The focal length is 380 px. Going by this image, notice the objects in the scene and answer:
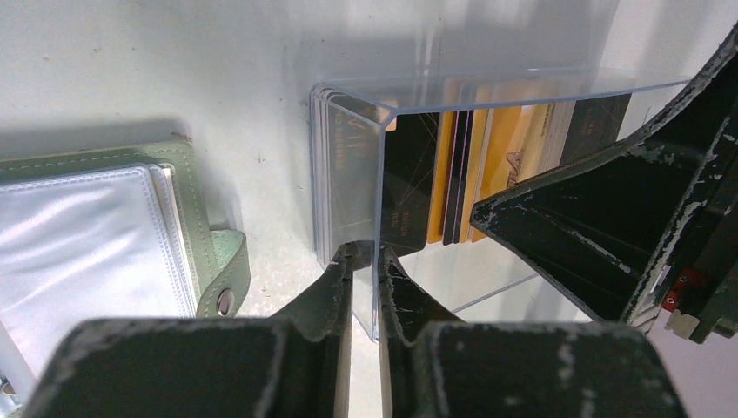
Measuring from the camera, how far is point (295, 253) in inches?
7.42

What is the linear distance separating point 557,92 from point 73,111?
20.1 cm

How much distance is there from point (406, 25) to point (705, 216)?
0.132 metres

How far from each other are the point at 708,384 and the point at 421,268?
22.02 inches

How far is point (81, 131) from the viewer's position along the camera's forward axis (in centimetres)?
12.3

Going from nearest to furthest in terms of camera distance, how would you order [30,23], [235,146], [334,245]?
[30,23]
[235,146]
[334,245]

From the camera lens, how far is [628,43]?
9.88 inches

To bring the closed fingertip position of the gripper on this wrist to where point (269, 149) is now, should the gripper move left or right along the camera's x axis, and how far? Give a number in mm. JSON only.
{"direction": "left", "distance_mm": 42}

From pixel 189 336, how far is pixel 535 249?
154mm

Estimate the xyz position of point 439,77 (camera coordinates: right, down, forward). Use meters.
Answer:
(0.033, -0.066, 0.186)

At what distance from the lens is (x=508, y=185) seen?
0.699 ft

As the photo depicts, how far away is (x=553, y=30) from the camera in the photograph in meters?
0.212

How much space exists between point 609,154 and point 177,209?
0.522 feet

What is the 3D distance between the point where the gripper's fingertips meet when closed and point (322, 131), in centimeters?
5.5

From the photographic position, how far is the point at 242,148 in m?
0.153

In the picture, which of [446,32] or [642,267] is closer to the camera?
[642,267]

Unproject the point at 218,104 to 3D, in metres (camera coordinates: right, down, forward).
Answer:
(-0.058, -0.040, 0.141)

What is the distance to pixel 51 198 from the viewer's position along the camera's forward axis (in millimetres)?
117

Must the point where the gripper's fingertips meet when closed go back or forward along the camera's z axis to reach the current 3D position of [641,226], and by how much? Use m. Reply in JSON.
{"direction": "back", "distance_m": 0.022}

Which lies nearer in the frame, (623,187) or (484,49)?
(623,187)

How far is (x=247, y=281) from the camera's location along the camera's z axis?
15.8 cm

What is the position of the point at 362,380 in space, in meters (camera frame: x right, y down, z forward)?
(-0.007, 0.119, 0.261)

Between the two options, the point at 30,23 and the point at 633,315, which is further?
the point at 633,315

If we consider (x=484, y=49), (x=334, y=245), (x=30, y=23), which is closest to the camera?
(x=30, y=23)

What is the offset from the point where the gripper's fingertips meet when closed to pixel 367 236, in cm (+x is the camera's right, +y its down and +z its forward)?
(0.0, -0.9, -0.8)

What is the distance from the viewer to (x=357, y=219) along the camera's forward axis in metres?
0.149

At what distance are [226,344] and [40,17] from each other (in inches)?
5.14
